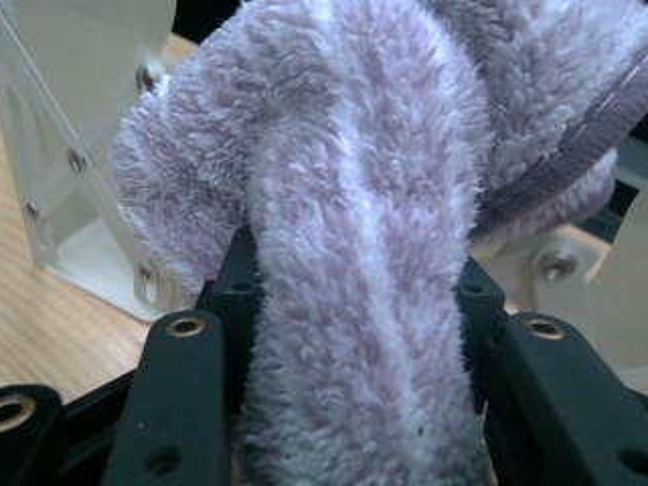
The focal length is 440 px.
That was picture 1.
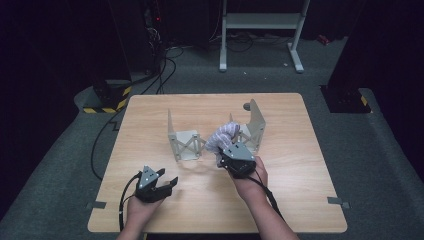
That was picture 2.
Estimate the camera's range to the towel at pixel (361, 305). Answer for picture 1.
~0.071 m
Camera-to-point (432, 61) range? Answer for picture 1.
~0.077 m
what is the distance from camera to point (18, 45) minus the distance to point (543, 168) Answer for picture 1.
~0.078 m
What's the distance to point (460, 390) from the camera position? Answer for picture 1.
~0.074 m
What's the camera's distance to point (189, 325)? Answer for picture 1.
~0.073 m
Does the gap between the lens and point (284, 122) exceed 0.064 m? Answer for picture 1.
Yep
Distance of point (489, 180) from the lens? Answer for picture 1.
~0.088 m
